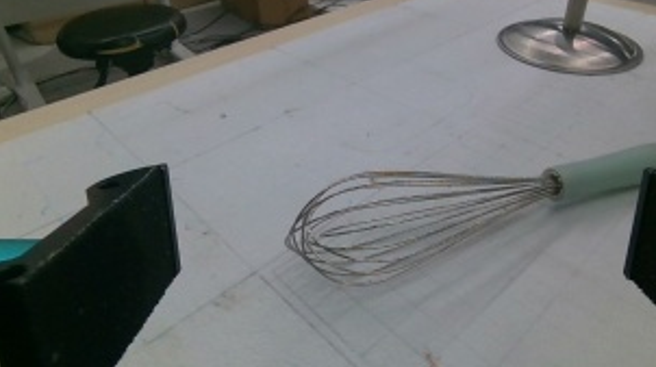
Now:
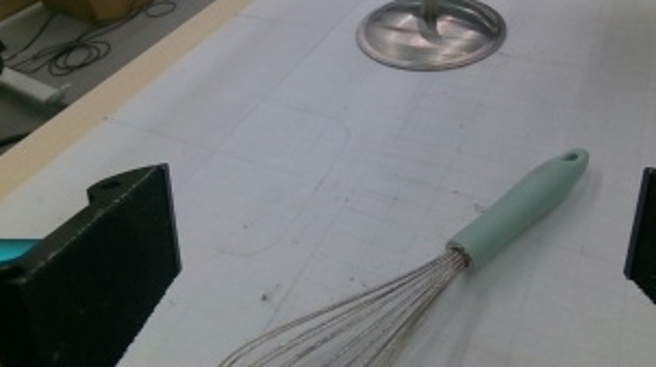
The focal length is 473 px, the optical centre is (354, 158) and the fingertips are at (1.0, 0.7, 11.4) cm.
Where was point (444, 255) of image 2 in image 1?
[539, 178]
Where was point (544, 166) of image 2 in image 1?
[655, 144]
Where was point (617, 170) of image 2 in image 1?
out of view
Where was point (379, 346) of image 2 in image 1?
[461, 219]
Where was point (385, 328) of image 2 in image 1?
[470, 210]
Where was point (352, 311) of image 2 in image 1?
[448, 183]
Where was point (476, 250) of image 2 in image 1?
[571, 181]
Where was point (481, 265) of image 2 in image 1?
[570, 203]
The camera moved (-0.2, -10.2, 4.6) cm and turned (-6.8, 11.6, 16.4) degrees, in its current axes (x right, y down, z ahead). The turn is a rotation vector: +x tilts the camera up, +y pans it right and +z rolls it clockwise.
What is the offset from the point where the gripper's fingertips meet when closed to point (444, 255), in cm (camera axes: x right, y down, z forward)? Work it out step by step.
Same point in image 1: (539, 178)
Lens distortion: small
Without the rotation = (539, 178) rotated by (6.8, -11.6, -16.4) degrees = (428, 85)
Shift in y = 85 − 255 = -170 px
Pixels from centre = 85 − 158 = -73 px
Depth = (focal length × move down − pixels from centre × move ahead) / shift = (473 × (-10.2) − (-73) × 4.6) / (-170) = (-4824.6 − (-335.8)) / (-170) = -4488.8 / (-170) = 26.4 cm
Right of the camera = (x − centre x) × depth / focal length = (444 − 354) × 26.4 / 473 = 5.0 cm
Down from the camera = (y − centre y) × depth / focal length = (255 − 158) × 26.4 / 473 = 5.4 cm
Offset = (right, down, depth) − fingertips = (5.0, 5.4, 26.4) − (1.0, 0.7, 11.4) = (4.0, 4.7, 15.0) cm
Would the fingertips close on that exact spot? no
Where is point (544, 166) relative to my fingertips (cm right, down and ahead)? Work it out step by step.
Same point in image 1: (655, 144)
Lens distortion: small
Without the rotation = (655, 144) rotated by (6.8, -11.6, -16.4) degrees = (518, 27)
Shift in y = 27 − 166 = -139 px
Pixels from centre = 27 − 158 = -131 px
Depth = (focal length × move down − pixels from centre × move ahead) / shift = (473 × (-10.2) − (-131) × 4.6) / (-139) = (-4824.6 − (-602.6)) / (-139) = -4222 / (-139) = 30.4 cm
Right of the camera = (x − centre x) × depth / focal length = (544 − 354) × 30.4 / 473 = 12.2 cm
Down from the camera = (y − centre y) × depth / focal length = (166 − 158) × 30.4 / 473 = 0.5 cm
Offset = (right, down, depth) − fingertips = (12.2, 0.5, 30.4) − (1.0, 0.7, 11.4) = (11.2, -0.2, 19.0) cm
Would the fingertips close on that exact spot? no
